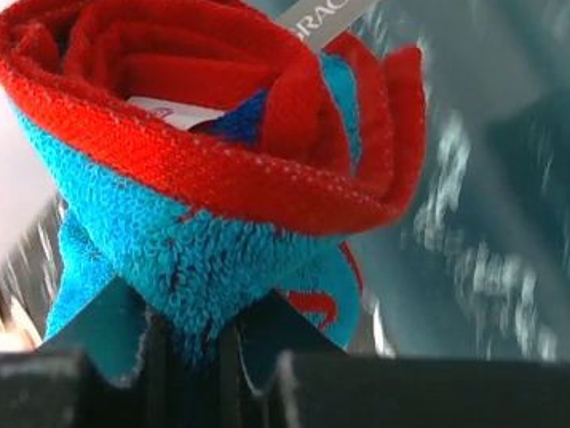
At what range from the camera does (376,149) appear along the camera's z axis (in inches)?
4.32

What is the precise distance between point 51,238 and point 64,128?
72.3 centimetres

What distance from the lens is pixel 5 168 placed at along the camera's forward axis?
652 mm

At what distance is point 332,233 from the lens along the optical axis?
0.091 metres

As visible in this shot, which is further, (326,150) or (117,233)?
(326,150)

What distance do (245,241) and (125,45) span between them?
5.1 centimetres

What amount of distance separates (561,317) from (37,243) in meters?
0.662

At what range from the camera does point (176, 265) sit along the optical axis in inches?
3.31

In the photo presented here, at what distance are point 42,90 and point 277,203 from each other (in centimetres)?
3.5

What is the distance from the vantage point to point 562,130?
0.295 meters

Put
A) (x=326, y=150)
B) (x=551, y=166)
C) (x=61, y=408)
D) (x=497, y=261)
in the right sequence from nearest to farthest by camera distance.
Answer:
(x=61, y=408) → (x=326, y=150) → (x=551, y=166) → (x=497, y=261)

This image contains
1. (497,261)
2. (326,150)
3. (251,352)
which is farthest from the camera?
(497,261)

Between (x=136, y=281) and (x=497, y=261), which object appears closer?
(x=136, y=281)

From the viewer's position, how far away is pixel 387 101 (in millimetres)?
116

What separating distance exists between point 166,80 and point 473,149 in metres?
0.241

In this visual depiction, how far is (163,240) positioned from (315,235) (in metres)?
0.021

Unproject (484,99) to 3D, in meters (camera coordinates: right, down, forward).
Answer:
(0.098, -0.057, 0.319)

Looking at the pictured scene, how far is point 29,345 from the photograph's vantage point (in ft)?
2.754

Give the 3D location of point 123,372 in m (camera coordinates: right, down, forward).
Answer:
(-0.017, 0.017, 0.067)

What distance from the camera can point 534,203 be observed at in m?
0.310

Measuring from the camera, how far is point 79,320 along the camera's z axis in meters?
0.087

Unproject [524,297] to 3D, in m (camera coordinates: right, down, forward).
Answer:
(0.114, 0.039, 0.321)

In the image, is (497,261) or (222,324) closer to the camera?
(222,324)
